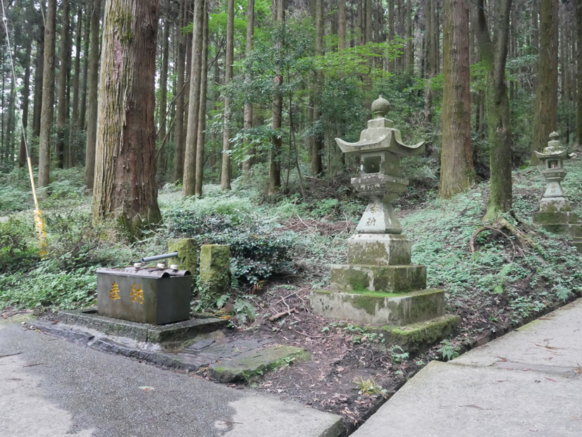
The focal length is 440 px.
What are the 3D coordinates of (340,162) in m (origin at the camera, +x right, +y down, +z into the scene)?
(1.62, -1.80, 14.16)

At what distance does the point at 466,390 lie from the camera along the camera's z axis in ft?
10.2

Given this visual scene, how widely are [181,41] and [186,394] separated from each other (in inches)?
901

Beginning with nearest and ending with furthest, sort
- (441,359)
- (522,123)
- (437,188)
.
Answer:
(441,359)
(437,188)
(522,123)

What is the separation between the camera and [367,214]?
15.5 ft

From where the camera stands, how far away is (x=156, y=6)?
298 inches

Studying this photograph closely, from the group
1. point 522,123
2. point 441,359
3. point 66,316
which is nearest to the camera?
point 441,359

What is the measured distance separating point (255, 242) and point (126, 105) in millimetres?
3261

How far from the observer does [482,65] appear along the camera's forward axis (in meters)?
15.1

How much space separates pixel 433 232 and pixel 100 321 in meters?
5.96

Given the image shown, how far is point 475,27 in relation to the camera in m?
8.11

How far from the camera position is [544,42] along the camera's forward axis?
14225 mm

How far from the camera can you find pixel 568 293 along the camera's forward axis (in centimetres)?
629

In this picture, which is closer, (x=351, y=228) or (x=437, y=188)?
(x=351, y=228)

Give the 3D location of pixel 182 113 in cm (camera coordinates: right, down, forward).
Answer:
(-545, -530, 2258)

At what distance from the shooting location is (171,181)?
23942mm

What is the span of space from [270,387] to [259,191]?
35.7 feet

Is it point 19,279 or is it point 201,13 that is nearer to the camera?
point 19,279

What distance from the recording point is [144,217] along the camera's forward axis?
23.3 ft

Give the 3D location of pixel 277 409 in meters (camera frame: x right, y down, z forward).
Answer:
(-0.08, 1.22, 2.77)

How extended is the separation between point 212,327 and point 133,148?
389cm

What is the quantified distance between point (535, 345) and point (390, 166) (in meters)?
2.34

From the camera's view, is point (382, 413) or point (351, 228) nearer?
point (382, 413)
